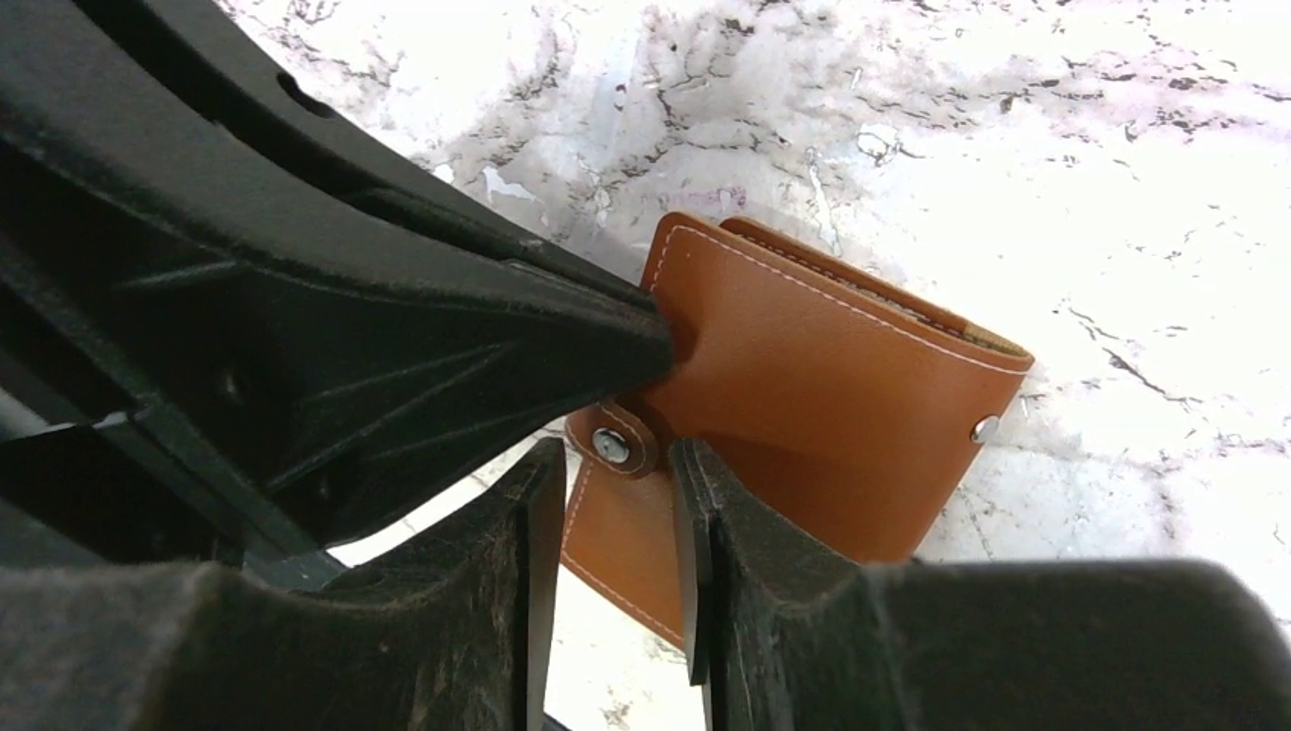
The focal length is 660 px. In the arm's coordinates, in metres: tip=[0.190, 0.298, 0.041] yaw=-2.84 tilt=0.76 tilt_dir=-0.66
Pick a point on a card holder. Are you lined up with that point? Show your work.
Card holder: pixel (822, 396)
Spot straight below the gripper: (636, 440)
Gap right in the picture ≈ 0.041 m
Gap up in the picture ≈ 0.015 m
Picture right, in the arm's axes = (cos(yaw), sin(yaw)) = (cos(-2.84), sin(-2.84)) = (-0.955, -0.297)
Picture up, in the arm's axes = (-sin(yaw), cos(yaw)) = (0.297, -0.955)
Move = gap right × picture right + gap up × picture up = 0.041 × (-0.955, -0.297) + 0.015 × (0.297, -0.955) = (-0.035, -0.027) m
Goal = tip + move = (0.190, 0.298) + (-0.035, -0.027) = (0.155, 0.271) m
Distance to move = √((-0.035)² + (-0.027)²) = 0.044 m
Lined up (within 0.02 m)? 0.044 ≥ 0.02, so no
